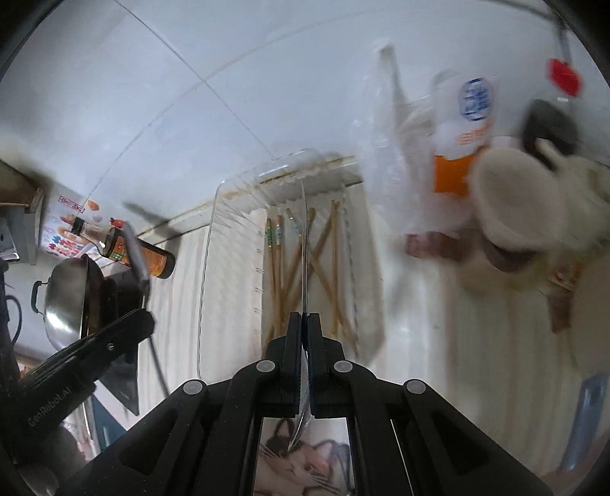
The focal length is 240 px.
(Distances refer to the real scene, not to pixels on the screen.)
the spot at x=180, y=356 → the spot at x=179, y=313 length	80 millimetres
the spot at x=203, y=392 → the spot at x=208, y=227 length	387 millimetres
the spot at x=412, y=100 → the spot at x=427, y=403 length	204 millimetres
the spot at x=208, y=227 camera depth	407 millimetres
nearest to cam (the spot at x=180, y=356|the spot at x=203, y=392)	The spot at x=203, y=392
distance from camera to the spot at x=500, y=298	182 millimetres
